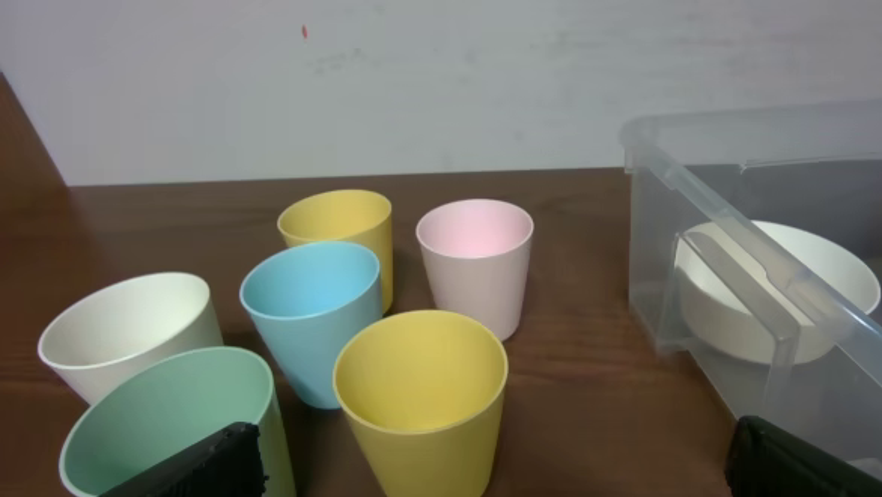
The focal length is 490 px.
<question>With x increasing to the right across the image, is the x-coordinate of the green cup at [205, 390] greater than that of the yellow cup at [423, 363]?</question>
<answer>no</answer>
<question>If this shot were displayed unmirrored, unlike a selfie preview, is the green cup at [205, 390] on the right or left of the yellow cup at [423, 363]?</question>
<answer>left</answer>
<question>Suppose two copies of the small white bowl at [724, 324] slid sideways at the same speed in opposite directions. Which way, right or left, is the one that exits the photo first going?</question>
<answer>right</answer>
